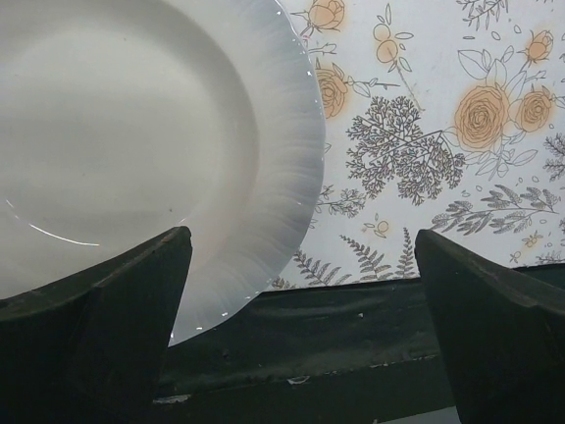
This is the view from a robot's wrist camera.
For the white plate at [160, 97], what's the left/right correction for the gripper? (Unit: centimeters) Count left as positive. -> 6.3
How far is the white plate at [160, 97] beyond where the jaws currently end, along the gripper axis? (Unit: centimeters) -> 5.8
